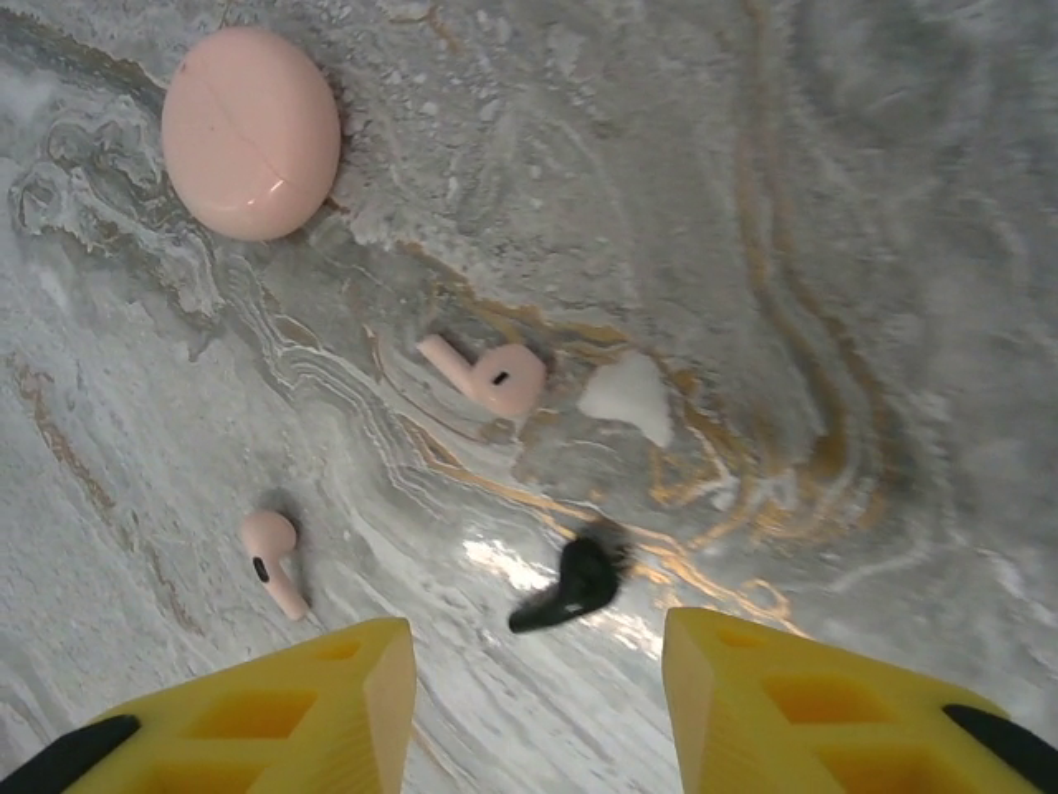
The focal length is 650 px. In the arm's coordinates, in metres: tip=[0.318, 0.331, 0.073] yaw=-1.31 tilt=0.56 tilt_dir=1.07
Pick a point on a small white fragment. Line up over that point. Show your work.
Small white fragment: pixel (629, 397)
Where the gripper would land: (640, 538)
Error right in the picture ≈ -0.002 m
Error up in the picture ≈ 0.032 m
Picture right, in the arm's axes = (cos(yaw), sin(yaw)) = (cos(-1.31), sin(-1.31)) = (0.258, -0.966)
Picture up, in the arm's axes = (-sin(yaw), cos(yaw)) = (0.966, 0.258)
Move = error right × picture right + error up × picture up = -0.002 × (0.258, -0.966) + 0.032 × (0.966, 0.258) = (0.030, 0.010) m
Goal = tip + move = (0.318, 0.331) + (0.030, 0.010) = (0.348, 0.341) m
Distance to move = √(0.030² + 0.010²) = 0.032 m
Lined up before moving (within 0.02 m)? 0.032 ≥ 0.02, so no
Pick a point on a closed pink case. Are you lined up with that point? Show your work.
Closed pink case: pixel (252, 133)
Where the gripper would land: (640, 538)
Error right in the picture ≈ -0.084 m
Error up in the picture ≈ 0.095 m
Picture right, in the arm's axes = (cos(yaw), sin(yaw)) = (cos(-1.31), sin(-1.31)) = (0.258, -0.966)
Picture up, in the arm's axes = (-sin(yaw), cos(yaw)) = (0.966, 0.258)
Move = error right × picture right + error up × picture up = -0.084 × (0.258, -0.966) + 0.095 × (0.966, 0.258) = (0.070, 0.106) m
Goal = tip + move = (0.318, 0.331) + (0.070, 0.106) = (0.388, 0.437) m
Distance to move = √(0.070² + 0.106²) = 0.127 m
Lined up (within 0.02 m)? 0.127 ≥ 0.02, so no
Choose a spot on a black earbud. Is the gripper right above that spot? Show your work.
Black earbud: pixel (569, 584)
Where the gripper would land: (640, 538)
Error right in the picture ≈ -0.014 m
Error up in the picture ≈ -0.009 m
Picture right, in the arm's axes = (cos(yaw), sin(yaw)) = (cos(-1.31), sin(-1.31)) = (0.258, -0.966)
Picture up, in the arm's axes = (-sin(yaw), cos(yaw)) = (0.966, 0.258)
Move = error right × picture right + error up × picture up = -0.014 × (0.258, -0.966) + (-0.009) × (0.966, 0.258) = (-0.012, 0.011) m
Goal = tip + move = (0.318, 0.331) + (-0.012, 0.011) = (0.306, 0.342) m
Distance to move = √((-0.012)² + 0.011²) = 0.016 m
Lined up (within 0.02 m)? 0.016 < 0.02, so yes
